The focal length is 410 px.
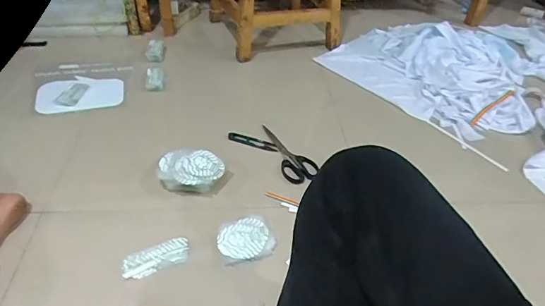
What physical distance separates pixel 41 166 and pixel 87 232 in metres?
0.198

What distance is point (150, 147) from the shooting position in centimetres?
86.6

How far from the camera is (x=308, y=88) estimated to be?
3.511ft

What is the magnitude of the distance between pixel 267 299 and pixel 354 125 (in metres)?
0.521

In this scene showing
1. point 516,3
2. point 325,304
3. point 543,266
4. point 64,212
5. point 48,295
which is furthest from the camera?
point 516,3

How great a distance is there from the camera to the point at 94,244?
678 millimetres

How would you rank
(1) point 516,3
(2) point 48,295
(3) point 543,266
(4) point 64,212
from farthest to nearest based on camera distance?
1. (1) point 516,3
2. (3) point 543,266
3. (4) point 64,212
4. (2) point 48,295

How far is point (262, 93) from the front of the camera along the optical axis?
3.785 ft

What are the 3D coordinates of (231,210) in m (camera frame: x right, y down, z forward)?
(-0.075, 0.107, 0.761)

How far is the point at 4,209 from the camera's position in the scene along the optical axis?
2.197ft

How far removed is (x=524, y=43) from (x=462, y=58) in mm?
348

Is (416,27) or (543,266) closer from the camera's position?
(543,266)

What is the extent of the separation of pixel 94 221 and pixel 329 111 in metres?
0.605

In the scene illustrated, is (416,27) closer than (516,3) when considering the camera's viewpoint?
Yes

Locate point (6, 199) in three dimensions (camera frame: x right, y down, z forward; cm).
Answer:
(-44.1, 7.8, 68.1)

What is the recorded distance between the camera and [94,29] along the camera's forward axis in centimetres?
117.1

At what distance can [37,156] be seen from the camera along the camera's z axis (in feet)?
2.672

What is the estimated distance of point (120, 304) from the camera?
0.602 metres

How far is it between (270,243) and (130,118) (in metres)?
0.453

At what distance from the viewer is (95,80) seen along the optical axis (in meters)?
1.017

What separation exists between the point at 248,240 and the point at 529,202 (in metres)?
0.550

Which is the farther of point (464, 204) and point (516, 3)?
point (516, 3)

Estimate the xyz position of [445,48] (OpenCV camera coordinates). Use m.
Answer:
(0.483, -0.293, 1.148)
